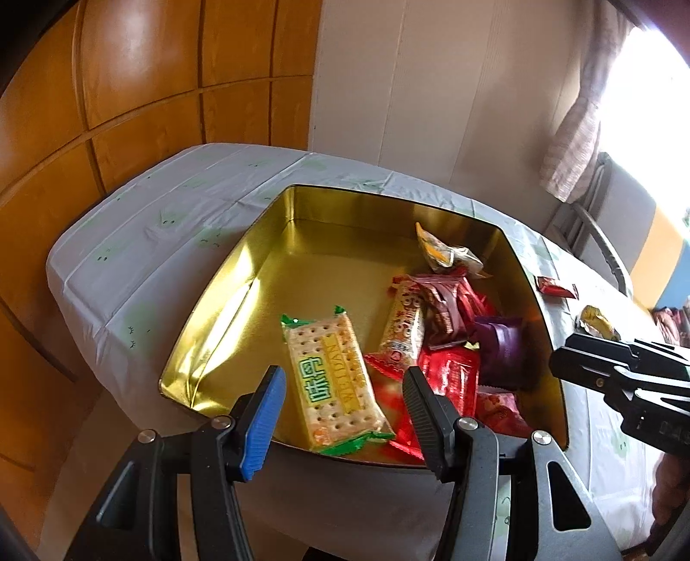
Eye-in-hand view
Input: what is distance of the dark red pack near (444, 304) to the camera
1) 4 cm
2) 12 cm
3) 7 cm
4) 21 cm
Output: 4
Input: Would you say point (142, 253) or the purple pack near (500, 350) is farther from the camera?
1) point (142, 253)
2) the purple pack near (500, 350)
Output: 1
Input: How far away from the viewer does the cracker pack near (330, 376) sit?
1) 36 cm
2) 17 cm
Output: 2
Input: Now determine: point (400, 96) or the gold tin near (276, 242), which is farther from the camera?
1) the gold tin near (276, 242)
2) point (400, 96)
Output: 2
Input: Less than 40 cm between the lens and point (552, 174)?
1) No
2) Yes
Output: 1
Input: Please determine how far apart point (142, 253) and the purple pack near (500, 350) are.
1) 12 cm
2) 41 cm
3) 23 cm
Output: 2
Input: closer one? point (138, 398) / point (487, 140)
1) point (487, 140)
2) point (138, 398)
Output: 2
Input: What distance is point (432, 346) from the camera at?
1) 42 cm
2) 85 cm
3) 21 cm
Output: 3
